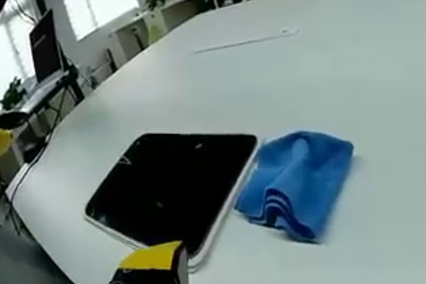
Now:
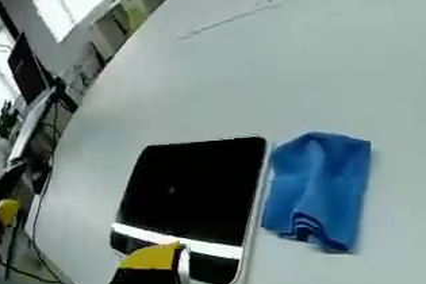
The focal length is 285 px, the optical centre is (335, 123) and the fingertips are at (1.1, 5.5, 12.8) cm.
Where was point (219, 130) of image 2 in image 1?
[215, 127]
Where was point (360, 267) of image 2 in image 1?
[328, 257]
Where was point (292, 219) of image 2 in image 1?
[264, 199]
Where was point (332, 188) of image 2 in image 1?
[309, 179]
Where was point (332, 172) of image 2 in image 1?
[312, 167]
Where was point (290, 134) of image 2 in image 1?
[279, 133]
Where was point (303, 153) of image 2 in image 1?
[288, 149]
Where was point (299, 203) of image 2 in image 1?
[273, 182]
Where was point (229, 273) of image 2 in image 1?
[192, 247]
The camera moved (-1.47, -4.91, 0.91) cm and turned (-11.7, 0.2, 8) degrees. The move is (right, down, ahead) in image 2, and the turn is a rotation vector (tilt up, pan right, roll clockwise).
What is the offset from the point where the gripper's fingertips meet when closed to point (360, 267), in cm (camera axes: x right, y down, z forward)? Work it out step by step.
Same point in image 1: (328, 257)
Lens distortion: significant, but it mostly cancels in the depth
Corrected for the turn = (328, 257) rotated by (11.7, -0.2, -8) degrees = (341, 191)
Disparity in y = 191 − 267 = -76 px
Pixels from centre = 191 − 123 = 68 px
Depth = (focal length × move down − pixels from centre × move ahead) ÷ disparity = (285 × (-4.91) − 68 × 0.91) ÷ (-76) = (-1399.35 − 61.88) ÷ (-76) = -1461.23 ÷ (-76) = 19.2 cm
Right of the camera ≈ 1.8 cm
Down from the camera ≈ 10.6 cm
From the fingertips = (right, down, depth) − fingertips = (1.8, 10.6, 19.2) − (1.1, 5.5, 12.8) = (0.7, 5.1, 6.4) cm
Between the fingers? no
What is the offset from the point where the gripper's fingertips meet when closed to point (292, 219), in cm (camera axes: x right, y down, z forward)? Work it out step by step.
Same point in image 1: (264, 199)
Lens distortion: small
Corrected for the turn = (264, 199) rotated by (11.7, -0.2, -8) degrees = (272, 148)
Disparity in y = 148 − 219 = -71 px
Pixels from centre = 148 − 123 = 25 px
Depth = (focal length × move down − pixels from centre × move ahead) ÷ disparity = (285 × (-4.91) − 25 × 0.91) ÷ (-71) = (-1399.35 − 22.75) ÷ (-71) = -1422.1 ÷ (-71) = 20.0 cm
Right of the camera ≈ -3.2 cm
Down from the camera ≈ 7.1 cm
From the fingertips = (right, down, depth) − fingertips = (-3.2, 7.1, 20.0) − (1.1, 5.5, 12.8) = (-4.3, 1.6, 7.2) cm
Between the fingers? no
